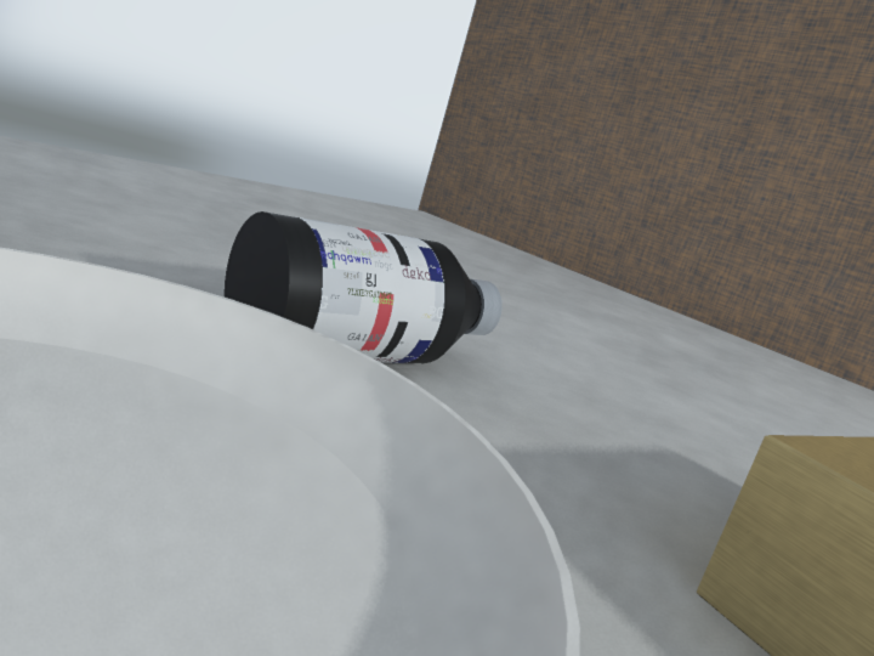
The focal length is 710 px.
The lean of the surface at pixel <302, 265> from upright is 34 deg.
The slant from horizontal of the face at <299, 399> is 29 deg.
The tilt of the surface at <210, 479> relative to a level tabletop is 0 deg.
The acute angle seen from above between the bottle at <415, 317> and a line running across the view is 37 deg.
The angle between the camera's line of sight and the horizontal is 14 deg.
